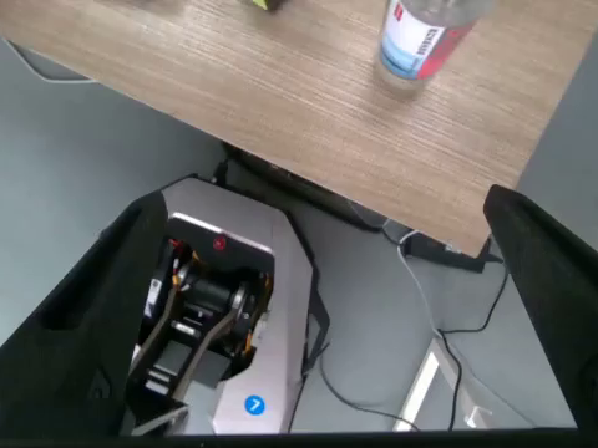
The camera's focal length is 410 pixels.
[request] Compared with the surface at column 485, row 373, is the surface at column 452, row 154 farther from the camera?
A. Yes
B. No
[reply] B
[request] What's the distance from my viewpoint to the surface at column 11, row 191?
A. 119.0 centimetres
B. 80.4 centimetres
C. 54.4 centimetres
[reply] A
[request] From the camera's viewpoint, is the surface at column 214, row 225 closer in than the surface at column 365, row 70?
A. Yes
B. No
[reply] B
[request] Please compute the straight-line distance between the surface at column 555, row 153 and the surface at column 214, row 225.
A. 133.1 centimetres
B. 88.3 centimetres
[reply] B
[request] Find the distance between the surface at column 188, row 163 and the camera.
A. 115.3 centimetres
B. 45.7 centimetres
C. 72.6 centimetres
D. 28.7 centimetres
[reply] A
